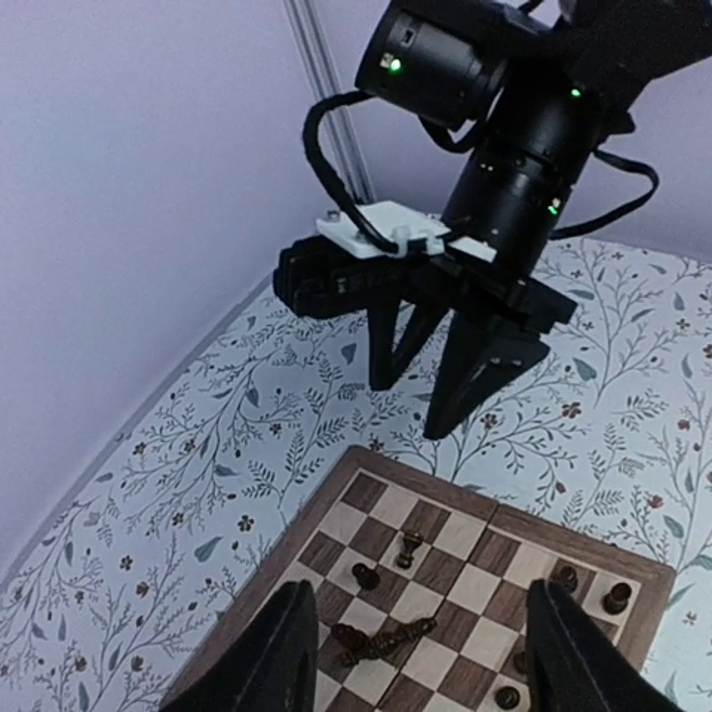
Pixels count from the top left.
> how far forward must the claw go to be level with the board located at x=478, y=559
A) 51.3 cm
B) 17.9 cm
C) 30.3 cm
B)
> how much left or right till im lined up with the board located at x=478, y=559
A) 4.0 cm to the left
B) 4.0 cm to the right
B)
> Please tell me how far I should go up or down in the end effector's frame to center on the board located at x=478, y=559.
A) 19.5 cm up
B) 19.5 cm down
B)
